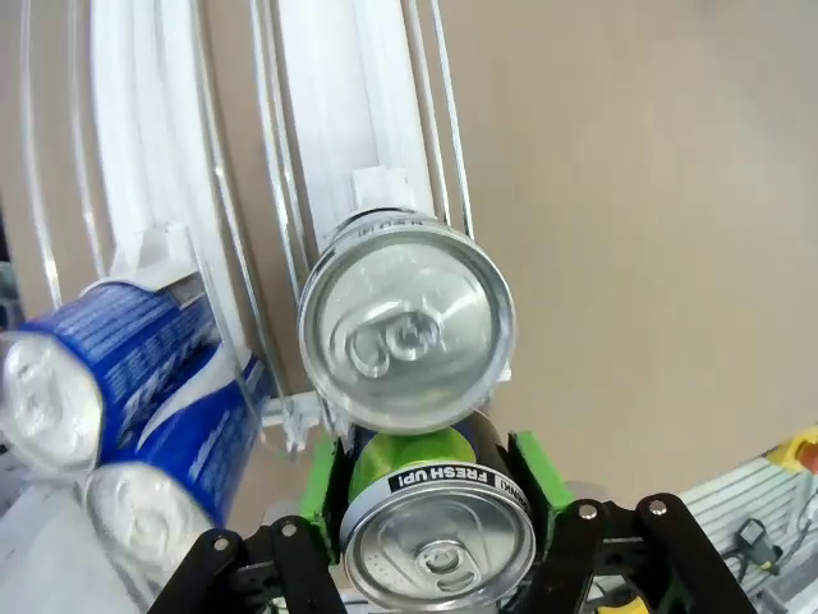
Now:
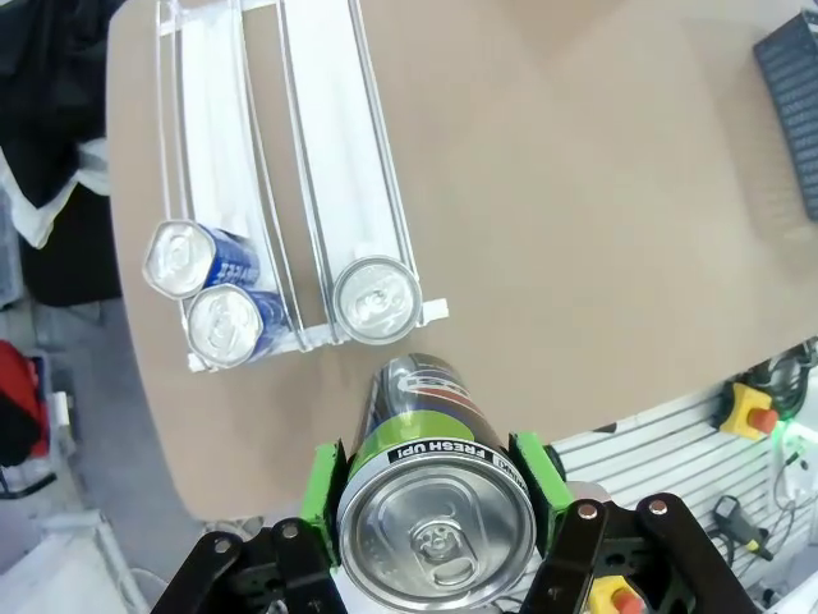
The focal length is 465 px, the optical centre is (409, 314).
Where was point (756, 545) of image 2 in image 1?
[769, 564]
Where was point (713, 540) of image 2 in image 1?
[729, 557]
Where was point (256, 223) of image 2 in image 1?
[207, 234]
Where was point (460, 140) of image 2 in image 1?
[549, 103]
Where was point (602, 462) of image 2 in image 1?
hidden
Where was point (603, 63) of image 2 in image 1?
[739, 17]
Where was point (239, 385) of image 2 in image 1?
hidden
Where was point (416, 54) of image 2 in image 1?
out of view
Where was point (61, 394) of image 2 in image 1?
hidden
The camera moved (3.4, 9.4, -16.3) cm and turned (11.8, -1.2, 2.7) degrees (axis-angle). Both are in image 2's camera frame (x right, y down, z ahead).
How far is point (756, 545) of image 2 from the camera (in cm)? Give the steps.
Same point in image 1: (769, 564)
Lens distortion: too large to triangulate
Depth ~ 60.7 cm
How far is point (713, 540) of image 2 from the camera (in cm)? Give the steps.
Same point in image 1: (729, 557)
Lens distortion: too large to triangulate
Depth ~ 62.4 cm
